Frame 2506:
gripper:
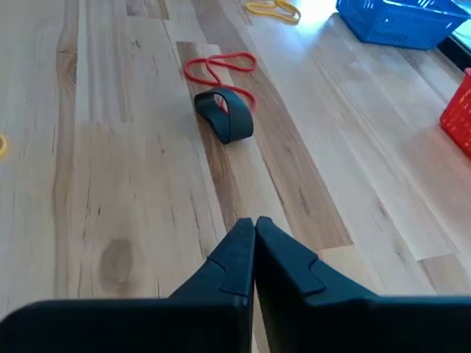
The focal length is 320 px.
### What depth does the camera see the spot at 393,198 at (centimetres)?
25.8 centimeters

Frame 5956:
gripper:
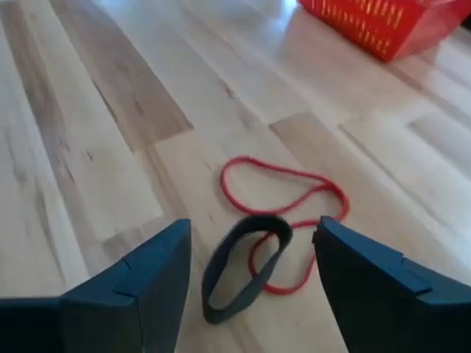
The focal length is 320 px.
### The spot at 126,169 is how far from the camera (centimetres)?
18.3 centimeters

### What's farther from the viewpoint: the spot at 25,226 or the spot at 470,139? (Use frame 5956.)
the spot at 470,139

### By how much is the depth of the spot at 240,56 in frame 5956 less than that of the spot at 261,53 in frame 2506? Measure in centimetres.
7.4 centimeters

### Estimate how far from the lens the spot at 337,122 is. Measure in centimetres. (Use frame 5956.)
22.7 centimeters

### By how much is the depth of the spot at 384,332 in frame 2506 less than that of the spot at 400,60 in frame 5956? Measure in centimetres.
25.2 centimeters

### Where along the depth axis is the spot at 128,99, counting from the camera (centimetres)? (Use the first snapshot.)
24.5 centimeters

